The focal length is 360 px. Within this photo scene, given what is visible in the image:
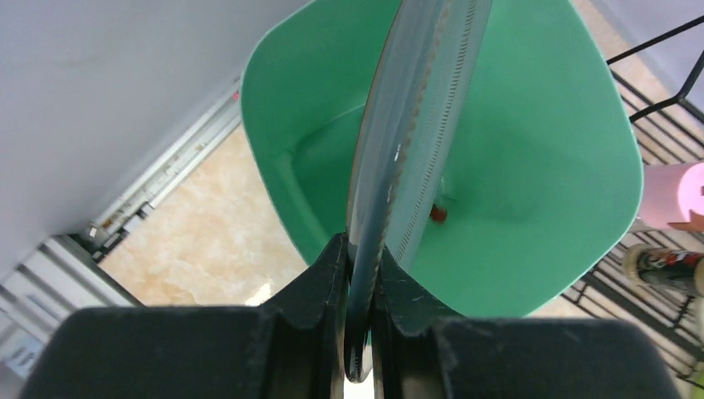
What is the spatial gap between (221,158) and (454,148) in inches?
10.86

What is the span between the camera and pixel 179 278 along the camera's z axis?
0.418m

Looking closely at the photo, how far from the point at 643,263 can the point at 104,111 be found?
0.499 metres

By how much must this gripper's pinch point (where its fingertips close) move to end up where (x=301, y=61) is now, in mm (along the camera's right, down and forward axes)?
(-35, -105, 72)

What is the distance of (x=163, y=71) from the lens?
0.322 m

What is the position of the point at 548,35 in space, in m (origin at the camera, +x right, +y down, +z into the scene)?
(0.125, -0.108, 0.234)

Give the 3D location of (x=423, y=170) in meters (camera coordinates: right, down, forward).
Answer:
(0.031, -0.013, 0.168)

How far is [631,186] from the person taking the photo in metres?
0.220

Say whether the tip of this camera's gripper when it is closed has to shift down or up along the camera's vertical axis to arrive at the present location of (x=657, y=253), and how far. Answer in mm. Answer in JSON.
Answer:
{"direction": "down", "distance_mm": 29}

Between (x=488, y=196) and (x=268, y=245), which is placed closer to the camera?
(x=488, y=196)

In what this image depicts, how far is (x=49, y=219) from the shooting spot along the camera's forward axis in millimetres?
363

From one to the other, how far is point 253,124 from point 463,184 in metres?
0.296

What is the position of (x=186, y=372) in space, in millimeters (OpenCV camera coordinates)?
(-15, 15, 30)

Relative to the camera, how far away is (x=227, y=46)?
0.374m

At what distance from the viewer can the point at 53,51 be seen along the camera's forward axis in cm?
21.8

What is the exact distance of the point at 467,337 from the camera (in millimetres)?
33

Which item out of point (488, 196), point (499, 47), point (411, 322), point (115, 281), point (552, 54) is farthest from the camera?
point (115, 281)

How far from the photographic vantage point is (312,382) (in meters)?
0.055

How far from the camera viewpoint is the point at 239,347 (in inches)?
1.24

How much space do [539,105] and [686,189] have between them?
10.9cm

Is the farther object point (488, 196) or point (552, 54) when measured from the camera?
point (488, 196)

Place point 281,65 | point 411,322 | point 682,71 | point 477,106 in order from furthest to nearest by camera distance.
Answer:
point 682,71
point 477,106
point 281,65
point 411,322

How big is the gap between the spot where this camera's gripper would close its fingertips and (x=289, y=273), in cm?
30.9

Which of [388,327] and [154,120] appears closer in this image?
[388,327]

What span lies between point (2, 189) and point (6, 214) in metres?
0.041

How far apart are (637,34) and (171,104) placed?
0.639 metres

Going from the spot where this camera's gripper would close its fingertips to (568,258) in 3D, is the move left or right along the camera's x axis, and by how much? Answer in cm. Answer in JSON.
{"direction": "right", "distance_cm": 13.4}
